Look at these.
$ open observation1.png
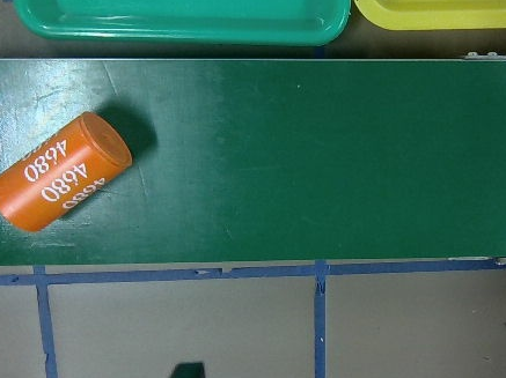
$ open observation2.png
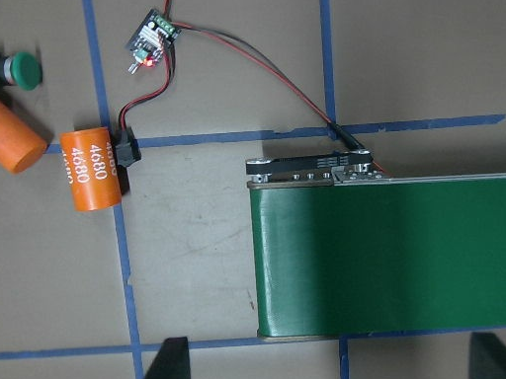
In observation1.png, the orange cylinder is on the left.
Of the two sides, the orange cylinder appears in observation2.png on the left.
